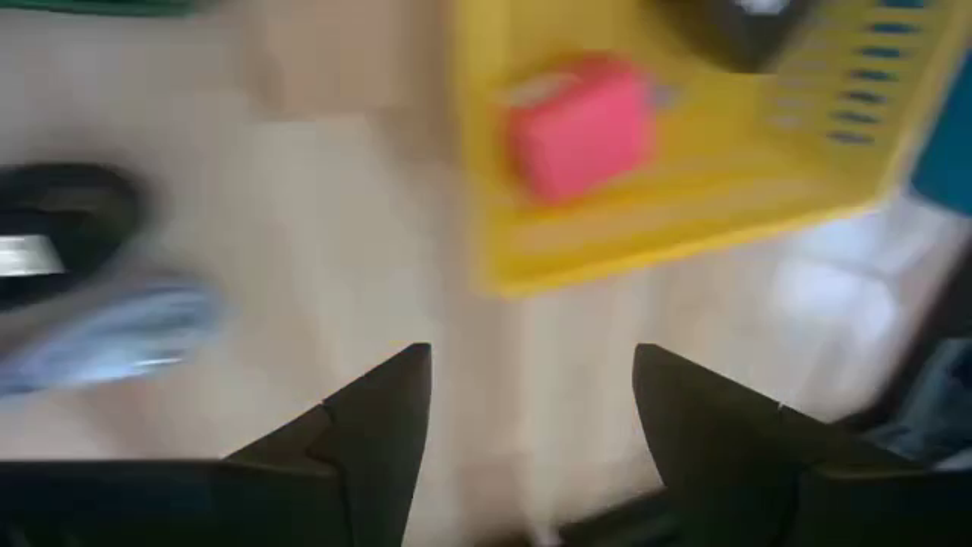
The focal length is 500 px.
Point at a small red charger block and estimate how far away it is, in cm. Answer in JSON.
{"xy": [582, 122], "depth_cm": 14.6}
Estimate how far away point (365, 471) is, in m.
0.066
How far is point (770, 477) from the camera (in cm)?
6.3
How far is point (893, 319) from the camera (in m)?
0.347
